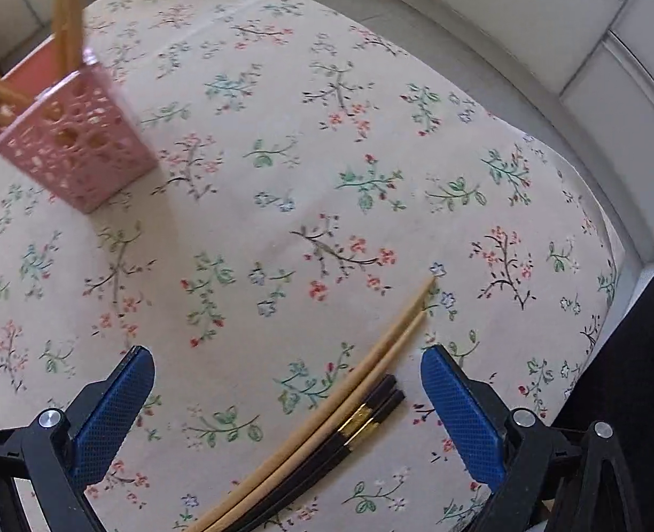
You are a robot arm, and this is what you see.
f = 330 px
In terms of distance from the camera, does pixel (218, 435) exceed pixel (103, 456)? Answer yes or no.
yes
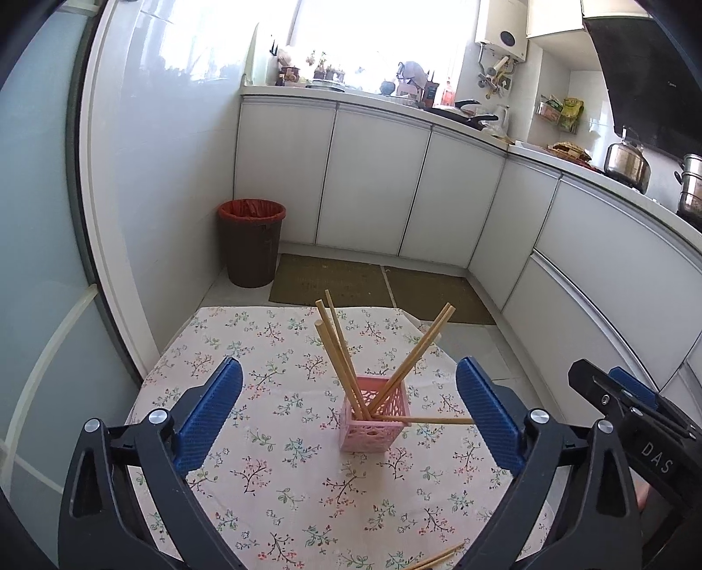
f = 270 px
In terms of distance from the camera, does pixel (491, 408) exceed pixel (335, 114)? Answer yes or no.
no
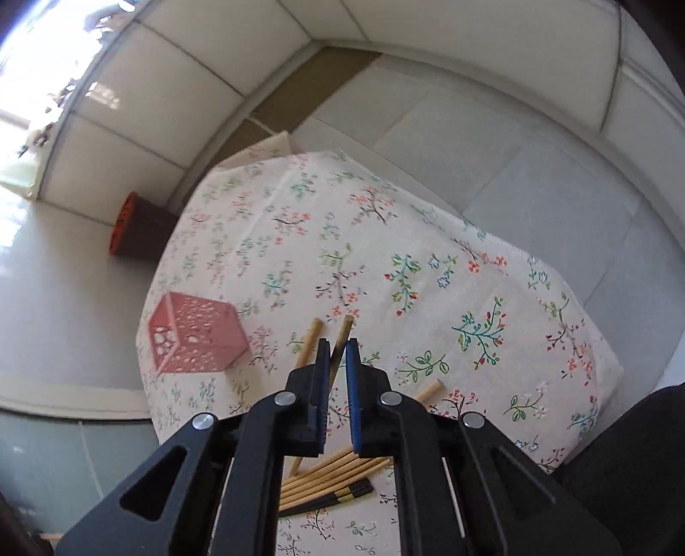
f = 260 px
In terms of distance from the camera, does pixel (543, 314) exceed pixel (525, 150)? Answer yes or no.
no
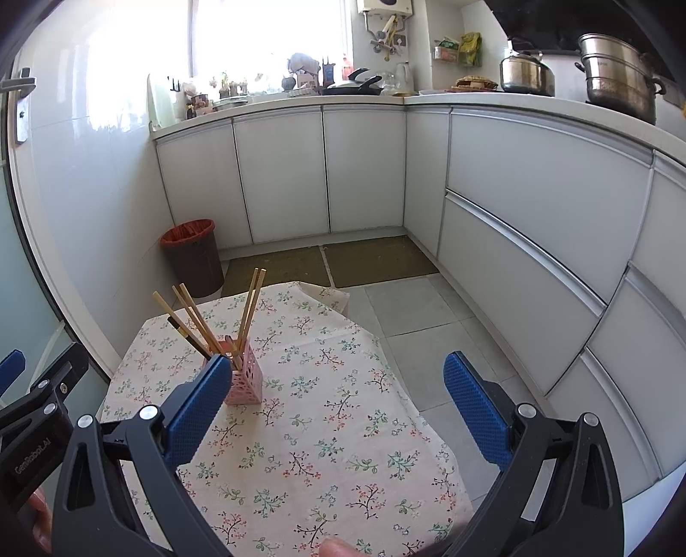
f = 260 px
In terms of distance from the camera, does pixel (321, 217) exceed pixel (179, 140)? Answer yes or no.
yes
